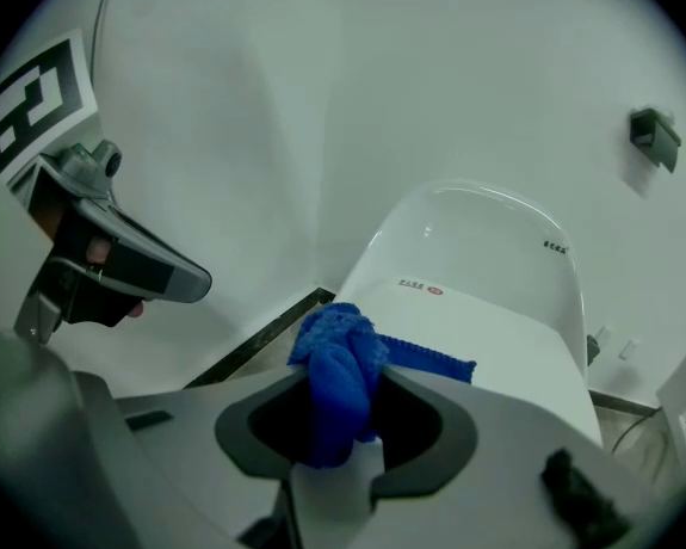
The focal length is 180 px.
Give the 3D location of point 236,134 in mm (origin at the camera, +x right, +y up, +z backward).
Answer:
(-267, 351, -347)

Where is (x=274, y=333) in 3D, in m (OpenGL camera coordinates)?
(-0.274, -0.237, -0.682)

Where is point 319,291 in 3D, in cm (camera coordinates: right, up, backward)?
(-11.8, -8.6, -88.4)

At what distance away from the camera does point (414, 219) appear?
27.4 cm

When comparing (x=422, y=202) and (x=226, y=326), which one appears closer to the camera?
(x=422, y=202)

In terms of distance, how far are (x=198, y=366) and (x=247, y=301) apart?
26.5 centimetres

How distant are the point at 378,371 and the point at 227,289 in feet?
1.771

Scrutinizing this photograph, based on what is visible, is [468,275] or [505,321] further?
[468,275]

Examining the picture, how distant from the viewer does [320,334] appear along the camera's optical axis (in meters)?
0.098

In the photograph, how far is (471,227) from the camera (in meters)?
0.250

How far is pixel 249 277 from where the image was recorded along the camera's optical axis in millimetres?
546

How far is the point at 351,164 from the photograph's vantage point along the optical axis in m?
0.582

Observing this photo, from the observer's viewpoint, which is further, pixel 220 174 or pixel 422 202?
pixel 220 174

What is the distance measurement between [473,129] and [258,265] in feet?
2.547

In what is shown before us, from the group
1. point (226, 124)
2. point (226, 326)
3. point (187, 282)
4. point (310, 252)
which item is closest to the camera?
point (187, 282)

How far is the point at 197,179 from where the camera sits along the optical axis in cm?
32.0

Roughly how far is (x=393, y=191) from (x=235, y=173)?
1.545ft

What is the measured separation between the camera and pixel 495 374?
0.134m

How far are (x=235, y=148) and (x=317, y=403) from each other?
543 millimetres

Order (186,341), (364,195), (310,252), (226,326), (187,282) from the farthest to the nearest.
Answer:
1. (310,252)
2. (364,195)
3. (226,326)
4. (186,341)
5. (187,282)

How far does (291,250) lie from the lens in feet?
2.219

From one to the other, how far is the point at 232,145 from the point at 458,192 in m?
0.512

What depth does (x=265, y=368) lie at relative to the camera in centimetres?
56.7
